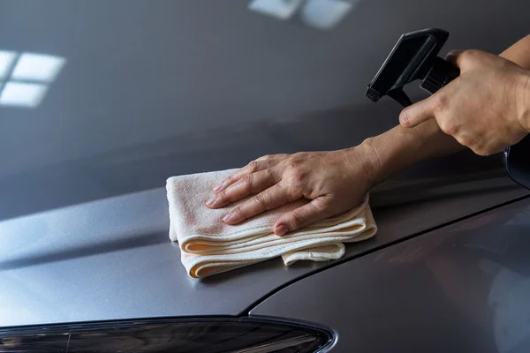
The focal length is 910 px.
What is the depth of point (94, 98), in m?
0.960
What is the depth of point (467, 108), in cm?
83.9
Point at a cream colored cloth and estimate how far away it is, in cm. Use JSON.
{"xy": [251, 233], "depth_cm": 84.7}
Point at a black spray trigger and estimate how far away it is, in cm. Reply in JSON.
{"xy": [413, 66], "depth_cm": 84.4}
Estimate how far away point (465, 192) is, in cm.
90.4
